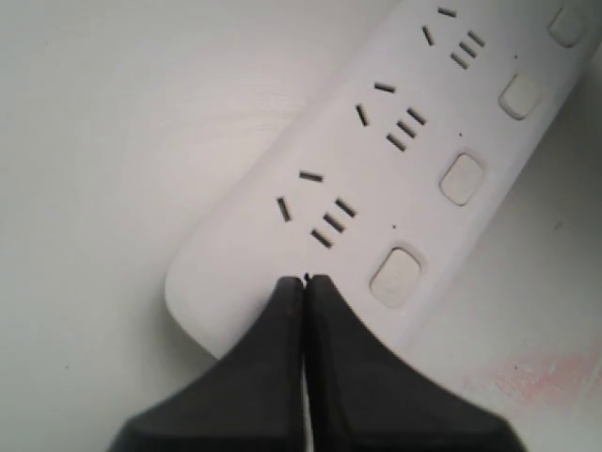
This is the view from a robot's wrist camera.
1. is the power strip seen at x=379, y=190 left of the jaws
no
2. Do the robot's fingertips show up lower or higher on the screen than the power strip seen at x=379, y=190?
lower
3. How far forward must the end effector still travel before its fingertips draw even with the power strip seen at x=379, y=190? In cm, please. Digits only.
4
